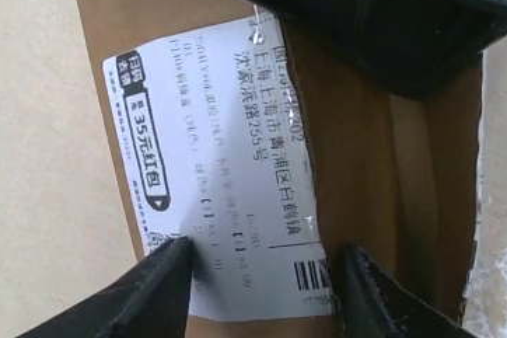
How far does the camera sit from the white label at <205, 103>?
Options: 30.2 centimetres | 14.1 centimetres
14.1 centimetres
